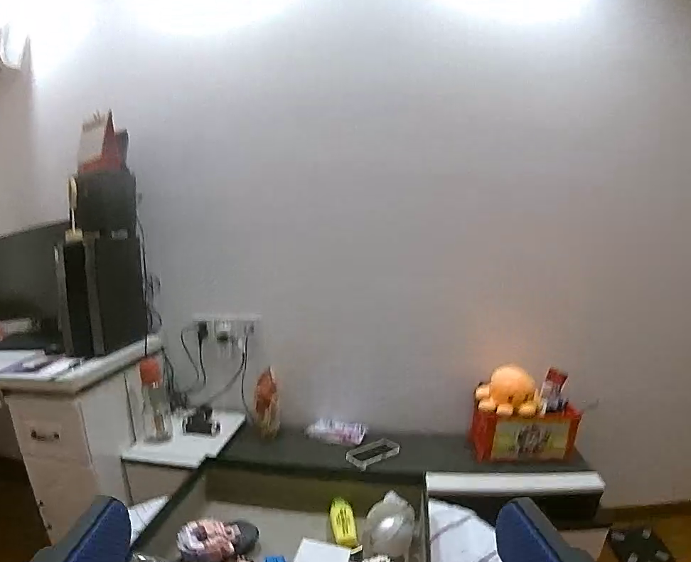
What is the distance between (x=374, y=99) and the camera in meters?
1.34

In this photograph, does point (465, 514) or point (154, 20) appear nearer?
point (465, 514)

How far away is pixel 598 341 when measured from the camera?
1.33m

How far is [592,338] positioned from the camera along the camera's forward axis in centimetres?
133.1

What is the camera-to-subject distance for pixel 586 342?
1332 millimetres

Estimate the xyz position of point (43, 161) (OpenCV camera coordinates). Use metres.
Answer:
(-1.207, -0.567, 1.457)

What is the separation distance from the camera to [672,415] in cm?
131.1

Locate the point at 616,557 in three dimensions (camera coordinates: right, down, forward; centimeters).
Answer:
(101.2, 90.3, 111.3)

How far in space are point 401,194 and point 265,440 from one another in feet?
2.92

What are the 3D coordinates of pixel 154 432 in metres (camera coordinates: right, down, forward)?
(-0.588, 0.448, 1.199)

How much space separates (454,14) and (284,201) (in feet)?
2.97

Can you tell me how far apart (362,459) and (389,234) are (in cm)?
68.6

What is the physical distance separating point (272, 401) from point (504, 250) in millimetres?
883

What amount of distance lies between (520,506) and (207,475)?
1.544 ft

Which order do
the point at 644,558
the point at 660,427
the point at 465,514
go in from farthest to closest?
the point at 660,427 > the point at 644,558 > the point at 465,514

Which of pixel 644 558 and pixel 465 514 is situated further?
pixel 644 558

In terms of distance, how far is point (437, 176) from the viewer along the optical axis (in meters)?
1.34

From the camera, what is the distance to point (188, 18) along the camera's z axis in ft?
4.49

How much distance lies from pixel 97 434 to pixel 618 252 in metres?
1.72

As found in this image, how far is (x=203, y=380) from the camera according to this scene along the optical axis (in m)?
1.44

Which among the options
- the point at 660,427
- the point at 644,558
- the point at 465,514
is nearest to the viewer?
the point at 465,514

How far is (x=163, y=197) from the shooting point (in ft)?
4.65
